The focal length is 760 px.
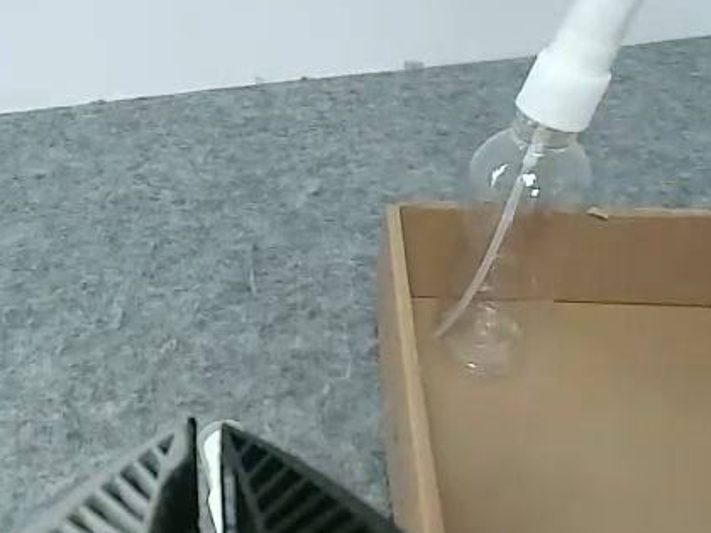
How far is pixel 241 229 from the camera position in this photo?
41.6cm

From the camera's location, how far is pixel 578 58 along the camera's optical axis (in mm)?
272

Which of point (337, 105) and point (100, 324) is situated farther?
point (337, 105)

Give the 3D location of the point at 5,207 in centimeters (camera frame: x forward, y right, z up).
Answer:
(41.2, -19.4, 3.3)

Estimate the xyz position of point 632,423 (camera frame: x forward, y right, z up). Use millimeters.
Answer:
(352, 123, -71)

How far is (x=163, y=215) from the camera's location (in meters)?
0.418

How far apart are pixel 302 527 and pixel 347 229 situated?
326 mm

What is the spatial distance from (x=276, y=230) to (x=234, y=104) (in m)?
0.126

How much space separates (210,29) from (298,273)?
0.217m

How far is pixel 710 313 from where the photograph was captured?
0.401 meters

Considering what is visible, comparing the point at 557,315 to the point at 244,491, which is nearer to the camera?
the point at 244,491

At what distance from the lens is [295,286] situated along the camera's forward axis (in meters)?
0.391

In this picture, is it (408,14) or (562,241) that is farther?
(408,14)

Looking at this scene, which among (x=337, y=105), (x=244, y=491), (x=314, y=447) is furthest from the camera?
(x=337, y=105)

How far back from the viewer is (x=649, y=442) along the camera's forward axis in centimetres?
34.6

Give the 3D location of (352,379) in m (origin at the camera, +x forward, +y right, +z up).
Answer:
(0.357, -0.001, -0.053)

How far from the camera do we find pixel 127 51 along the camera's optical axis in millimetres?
517

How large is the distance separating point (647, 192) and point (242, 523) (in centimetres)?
42.6

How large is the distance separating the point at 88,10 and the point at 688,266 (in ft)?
1.269

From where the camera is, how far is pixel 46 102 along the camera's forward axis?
519 mm

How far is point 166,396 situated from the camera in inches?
13.38

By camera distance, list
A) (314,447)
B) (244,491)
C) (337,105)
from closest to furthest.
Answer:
(244,491), (314,447), (337,105)

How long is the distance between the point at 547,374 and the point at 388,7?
0.973 feet
